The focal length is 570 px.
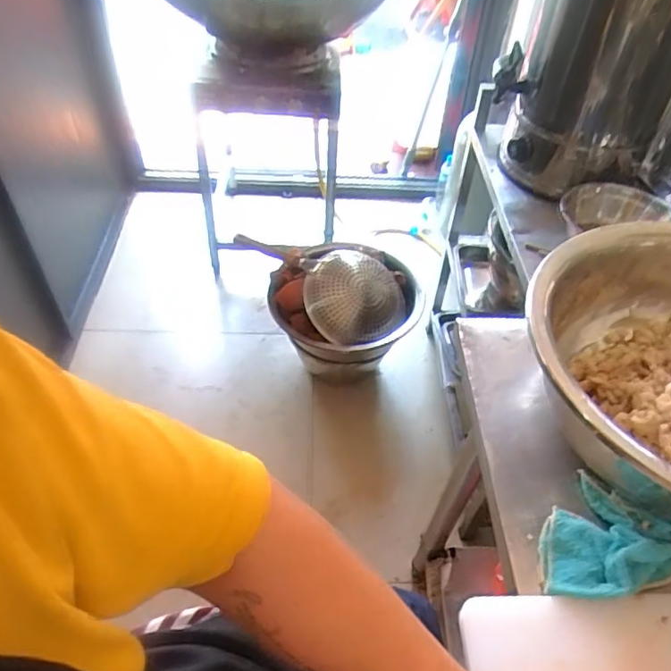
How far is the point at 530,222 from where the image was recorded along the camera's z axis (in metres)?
1.139

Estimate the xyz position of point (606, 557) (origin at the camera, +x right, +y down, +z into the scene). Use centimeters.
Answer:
(25.7, 21.1, 52.2)

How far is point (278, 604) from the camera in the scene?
0.345 meters

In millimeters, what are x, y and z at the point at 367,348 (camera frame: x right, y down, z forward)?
(83, 37, 1441)

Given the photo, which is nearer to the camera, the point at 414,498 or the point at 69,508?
the point at 69,508

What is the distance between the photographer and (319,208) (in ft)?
7.819

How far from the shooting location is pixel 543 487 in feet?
1.996

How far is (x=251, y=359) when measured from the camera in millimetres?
1742

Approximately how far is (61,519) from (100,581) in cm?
4.8

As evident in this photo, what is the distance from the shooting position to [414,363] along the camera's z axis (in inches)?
67.69

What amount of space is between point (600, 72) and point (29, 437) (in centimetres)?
112.6

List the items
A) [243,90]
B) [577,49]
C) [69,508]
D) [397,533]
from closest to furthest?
[69,508] < [577,49] < [397,533] < [243,90]

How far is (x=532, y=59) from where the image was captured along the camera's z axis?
1.135 m

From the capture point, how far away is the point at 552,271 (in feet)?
2.098

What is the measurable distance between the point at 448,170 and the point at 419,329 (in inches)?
27.56

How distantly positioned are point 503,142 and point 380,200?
1.009 meters

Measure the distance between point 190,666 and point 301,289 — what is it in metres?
1.119

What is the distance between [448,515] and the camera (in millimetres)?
1069

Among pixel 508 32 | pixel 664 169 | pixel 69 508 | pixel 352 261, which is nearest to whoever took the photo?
pixel 69 508

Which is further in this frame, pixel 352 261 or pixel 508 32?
pixel 508 32

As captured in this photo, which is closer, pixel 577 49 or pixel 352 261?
pixel 577 49

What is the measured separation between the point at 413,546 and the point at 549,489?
86.7cm

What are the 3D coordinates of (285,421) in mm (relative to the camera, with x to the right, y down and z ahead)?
(-141, 248, 1613)
